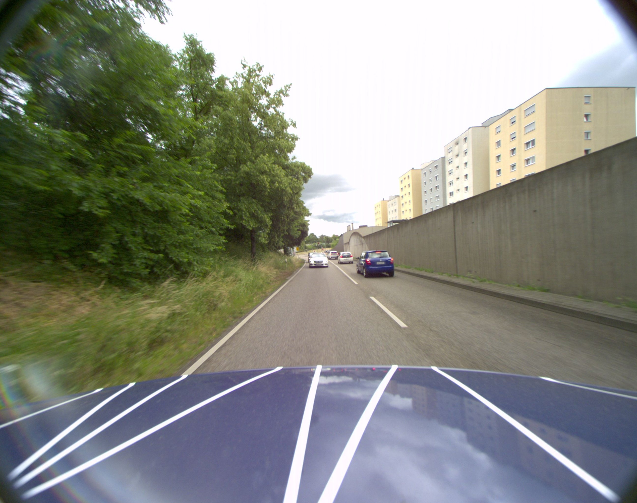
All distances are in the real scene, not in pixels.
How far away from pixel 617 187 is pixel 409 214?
72378mm

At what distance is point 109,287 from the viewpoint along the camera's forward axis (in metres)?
5.49

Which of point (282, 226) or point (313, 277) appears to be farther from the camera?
point (282, 226)

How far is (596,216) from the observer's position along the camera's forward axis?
4878 millimetres

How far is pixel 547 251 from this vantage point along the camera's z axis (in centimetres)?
598

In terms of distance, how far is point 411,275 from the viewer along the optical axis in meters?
12.7

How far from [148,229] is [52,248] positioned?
6.06 ft

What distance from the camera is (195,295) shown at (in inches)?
223

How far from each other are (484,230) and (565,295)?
327cm

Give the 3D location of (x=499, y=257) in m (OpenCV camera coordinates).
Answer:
(6.11, 0.10, 7.60)

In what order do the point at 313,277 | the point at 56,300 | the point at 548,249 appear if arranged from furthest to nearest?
the point at 313,277 > the point at 548,249 > the point at 56,300

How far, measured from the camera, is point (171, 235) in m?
6.82

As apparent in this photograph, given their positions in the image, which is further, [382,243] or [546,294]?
[382,243]

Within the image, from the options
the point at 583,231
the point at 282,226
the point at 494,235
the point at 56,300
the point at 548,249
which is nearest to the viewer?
the point at 56,300

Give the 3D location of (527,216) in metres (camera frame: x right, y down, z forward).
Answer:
(6.01, -1.09, 6.49)

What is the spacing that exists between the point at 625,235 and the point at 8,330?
35.9ft

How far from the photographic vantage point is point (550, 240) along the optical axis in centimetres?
587

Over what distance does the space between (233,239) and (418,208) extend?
63398 millimetres

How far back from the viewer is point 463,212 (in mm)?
9375

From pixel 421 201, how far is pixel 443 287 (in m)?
67.8

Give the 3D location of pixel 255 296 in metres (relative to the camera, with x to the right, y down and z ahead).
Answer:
(-2.48, 1.63, 8.65)

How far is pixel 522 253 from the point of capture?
22.1 feet

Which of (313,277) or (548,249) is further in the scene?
(313,277)
